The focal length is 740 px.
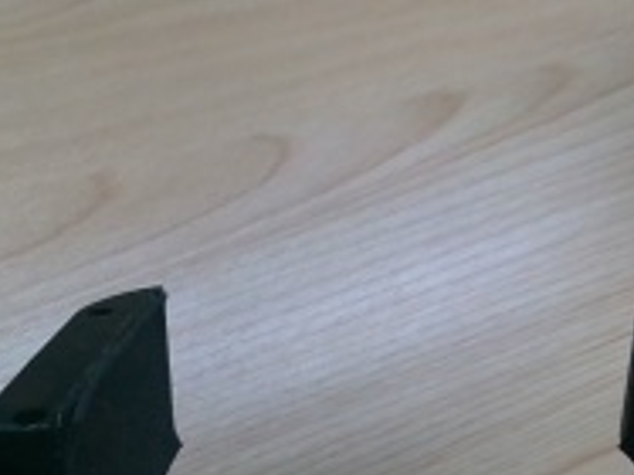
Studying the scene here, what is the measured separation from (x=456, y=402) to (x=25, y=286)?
94 mm

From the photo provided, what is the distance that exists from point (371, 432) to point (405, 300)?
3.2 centimetres

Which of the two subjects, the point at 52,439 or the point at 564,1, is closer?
the point at 52,439

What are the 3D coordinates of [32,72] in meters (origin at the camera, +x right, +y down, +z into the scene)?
(-0.068, -0.039, 0.179)

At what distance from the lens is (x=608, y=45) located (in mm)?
216

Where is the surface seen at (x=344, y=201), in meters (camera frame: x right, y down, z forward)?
(0.006, -0.008, 0.175)

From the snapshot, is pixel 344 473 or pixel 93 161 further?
pixel 93 161

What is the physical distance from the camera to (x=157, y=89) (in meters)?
0.182

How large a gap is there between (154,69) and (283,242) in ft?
0.185

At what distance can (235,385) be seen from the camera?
149 mm

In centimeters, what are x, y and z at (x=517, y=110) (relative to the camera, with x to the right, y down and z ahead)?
(5.3, -3.4, 19.9)

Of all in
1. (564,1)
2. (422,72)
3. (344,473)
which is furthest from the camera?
(564,1)

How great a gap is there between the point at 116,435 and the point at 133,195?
0.095 metres

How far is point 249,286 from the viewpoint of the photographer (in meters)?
0.160

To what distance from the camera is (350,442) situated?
147 millimetres

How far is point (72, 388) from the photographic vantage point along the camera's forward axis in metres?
0.072

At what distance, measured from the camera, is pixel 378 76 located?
196mm

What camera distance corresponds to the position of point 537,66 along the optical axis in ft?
0.681

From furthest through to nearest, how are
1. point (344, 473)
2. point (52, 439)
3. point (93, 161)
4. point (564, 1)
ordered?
point (564, 1) → point (93, 161) → point (344, 473) → point (52, 439)

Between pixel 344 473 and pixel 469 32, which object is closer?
pixel 344 473

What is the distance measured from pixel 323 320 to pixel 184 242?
0.115 ft

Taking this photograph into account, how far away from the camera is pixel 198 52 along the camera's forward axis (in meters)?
0.190
